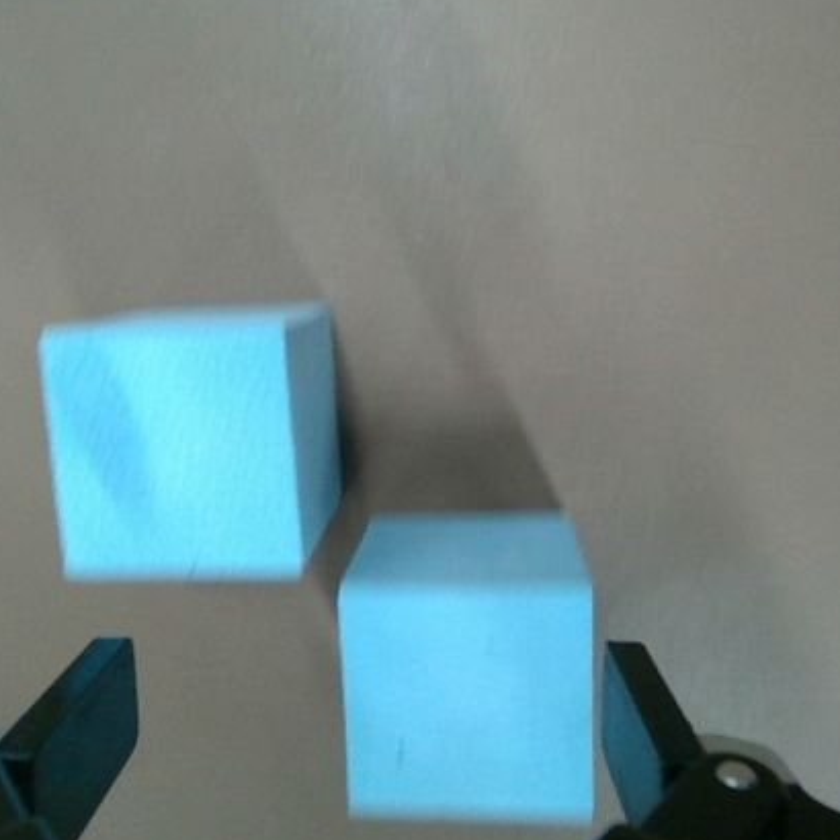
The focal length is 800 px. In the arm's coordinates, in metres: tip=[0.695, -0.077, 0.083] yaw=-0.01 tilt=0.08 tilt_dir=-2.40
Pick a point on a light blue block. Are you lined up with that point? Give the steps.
Light blue block: at (464, 607)
Spot straight below the gripper: (383, 624)
Gap right in the image ≈ 0.020 m
Gap up in the image ≈ 0.005 m
Image right, in the arm's axes = (cos(yaw), sin(yaw)) = (cos(-0.01), sin(-0.01)) = (1.000, -0.010)
Image up, in the arm's axes = (-sin(yaw), cos(yaw)) = (0.010, 1.000)
Move = gap right × image right + gap up × image up = 0.020 × (1.000, -0.010) + 0.005 × (0.010, 1.000) = (0.020, 0.005) m
Goal = tip + move = (0.695, -0.077) + (0.020, 0.005) = (0.715, -0.072) m
Distance to move = √(0.020² + 0.005²) = 0.021 m
Lined up (within 0.02 m)? 0.021 ≥ 0.02, so no
